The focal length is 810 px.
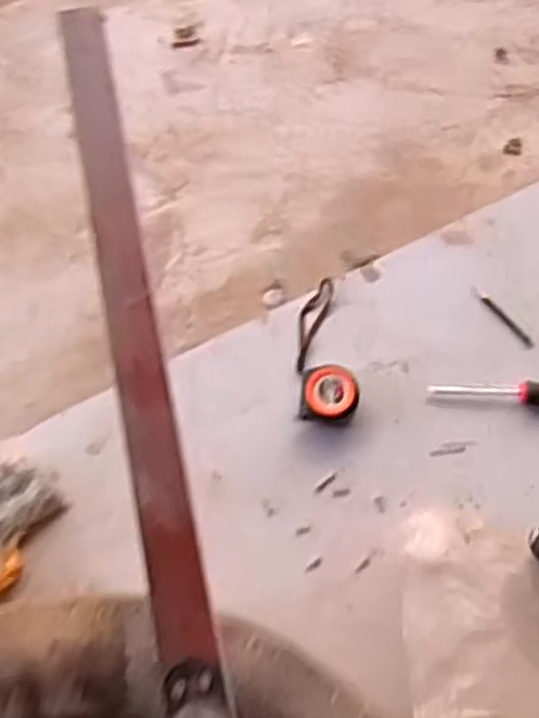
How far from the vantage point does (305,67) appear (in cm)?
117.1

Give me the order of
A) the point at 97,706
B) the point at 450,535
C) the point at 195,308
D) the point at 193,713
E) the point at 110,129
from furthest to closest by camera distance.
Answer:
the point at 195,308 → the point at 450,535 → the point at 110,129 → the point at 97,706 → the point at 193,713

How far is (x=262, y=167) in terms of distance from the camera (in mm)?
1121

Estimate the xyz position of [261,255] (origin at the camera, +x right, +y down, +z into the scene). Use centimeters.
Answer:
(-1.0, -13.7, 104.7)

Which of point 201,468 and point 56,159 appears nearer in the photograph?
point 201,468

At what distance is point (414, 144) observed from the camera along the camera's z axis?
112.3 cm

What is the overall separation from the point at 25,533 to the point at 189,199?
48.8 centimetres

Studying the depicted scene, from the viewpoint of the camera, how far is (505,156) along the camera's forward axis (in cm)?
109.3

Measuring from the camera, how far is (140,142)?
1.122 metres

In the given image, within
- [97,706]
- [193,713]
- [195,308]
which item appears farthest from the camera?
[195,308]

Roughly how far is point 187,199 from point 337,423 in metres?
0.407

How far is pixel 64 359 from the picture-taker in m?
1.005

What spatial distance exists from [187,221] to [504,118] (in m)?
0.473

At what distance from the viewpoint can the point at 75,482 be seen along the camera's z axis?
0.866 metres

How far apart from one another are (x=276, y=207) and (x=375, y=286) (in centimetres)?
23.0

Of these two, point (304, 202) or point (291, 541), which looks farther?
point (304, 202)

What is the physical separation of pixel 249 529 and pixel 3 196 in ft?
1.921

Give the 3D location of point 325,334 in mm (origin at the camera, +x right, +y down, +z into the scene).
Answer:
(62, -29, 904)

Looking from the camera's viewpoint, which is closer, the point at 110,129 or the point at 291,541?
the point at 110,129

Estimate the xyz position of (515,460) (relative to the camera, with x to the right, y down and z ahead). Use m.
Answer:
(0.257, 0.102, 0.873)

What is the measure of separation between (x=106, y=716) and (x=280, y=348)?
1.360 ft

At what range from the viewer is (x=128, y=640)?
23.71 inches

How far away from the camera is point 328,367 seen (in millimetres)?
867
